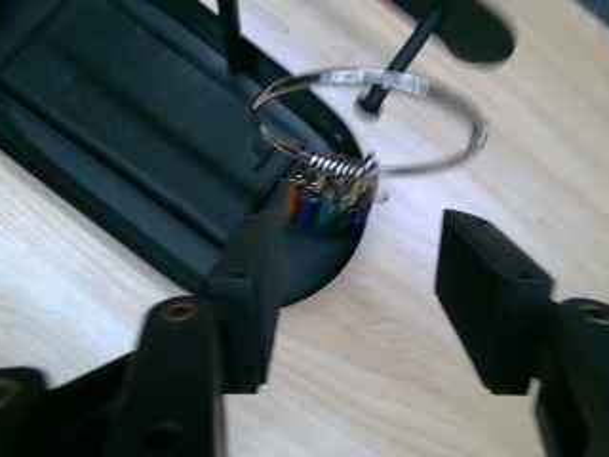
Where along the depth axis is the surface at <476, 75>, counting from the camera? Roughly is fine. Answer in a sentence.
Answer: The surface at <476, 75> sits about 318 mm away.
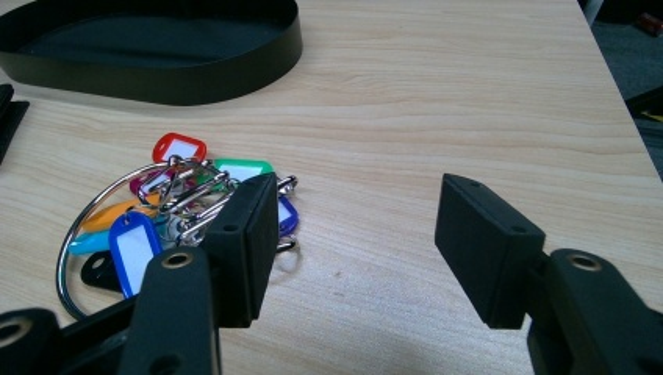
Where along the depth axis is the surface at <177, 102>, counting from the camera? Roughly is fine. Answer in a sentence.
Answer: The surface at <177, 102> sits about 245 mm away.
